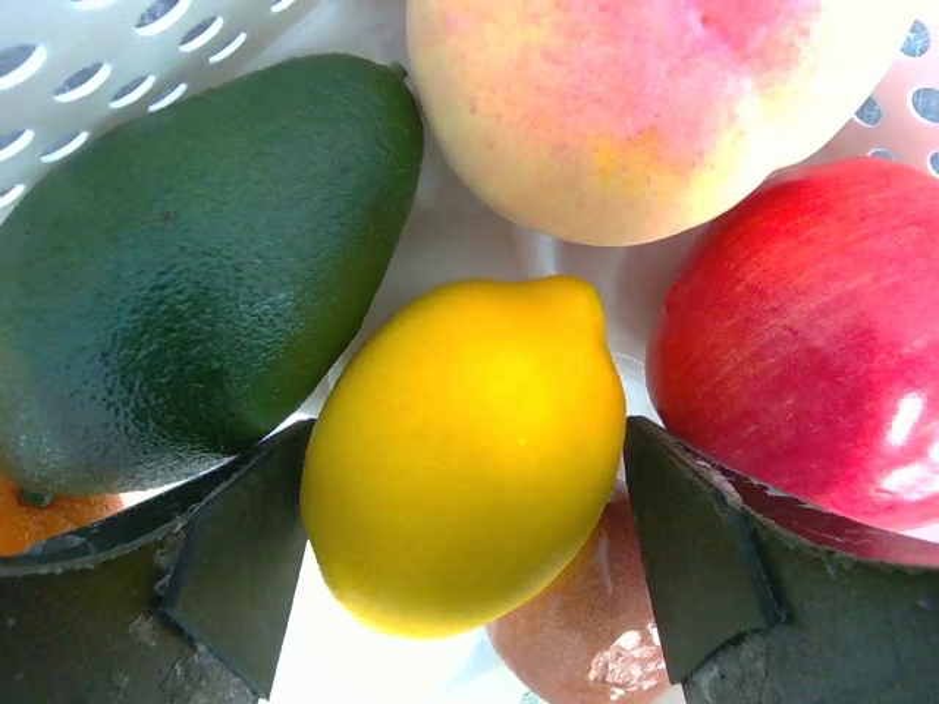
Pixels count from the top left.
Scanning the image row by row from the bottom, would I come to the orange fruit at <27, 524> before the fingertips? yes
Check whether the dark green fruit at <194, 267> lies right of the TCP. no
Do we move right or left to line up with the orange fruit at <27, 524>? left
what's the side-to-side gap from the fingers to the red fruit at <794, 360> right 59 mm
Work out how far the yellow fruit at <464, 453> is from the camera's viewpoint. 102 mm
